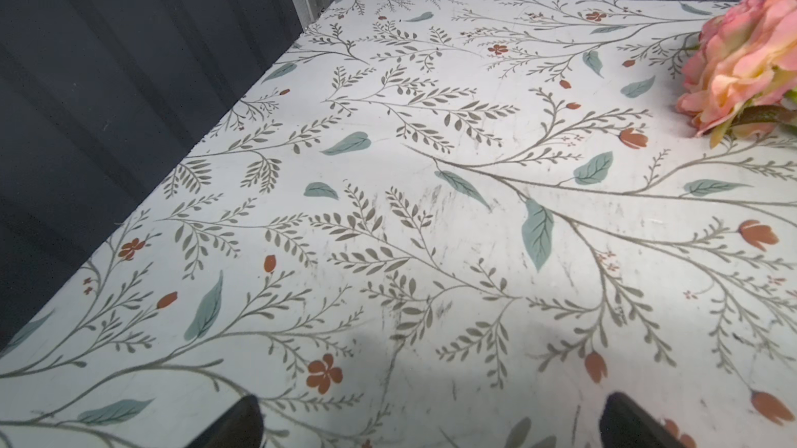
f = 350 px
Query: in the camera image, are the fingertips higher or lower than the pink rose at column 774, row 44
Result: The fingertips are lower in the camera image.
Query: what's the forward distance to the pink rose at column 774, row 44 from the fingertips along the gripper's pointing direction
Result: The pink rose at column 774, row 44: 10.6 cm.
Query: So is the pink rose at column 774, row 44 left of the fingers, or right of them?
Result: Right for the pink rose at column 774, row 44.
